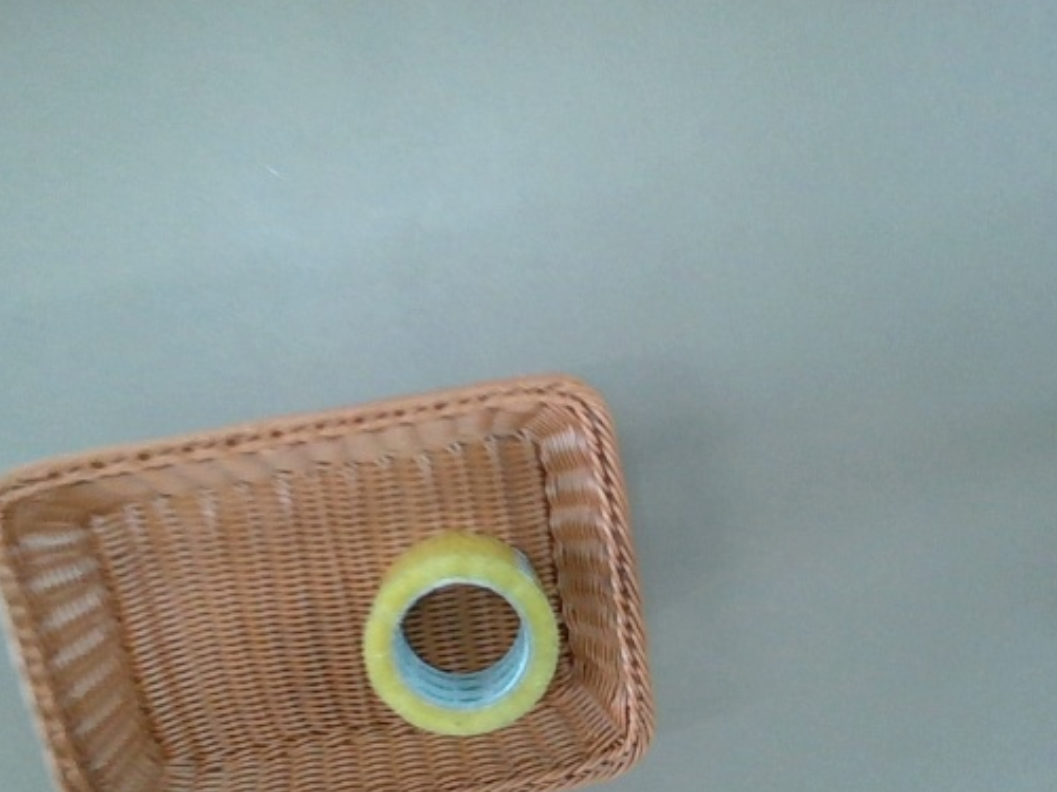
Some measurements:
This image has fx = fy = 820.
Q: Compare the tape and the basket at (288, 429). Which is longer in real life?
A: The basket.
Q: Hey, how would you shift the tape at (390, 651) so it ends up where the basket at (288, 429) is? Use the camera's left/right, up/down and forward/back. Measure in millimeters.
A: Left by 49 millimetres / up by 122 millimetres / back by 42 millimetres.
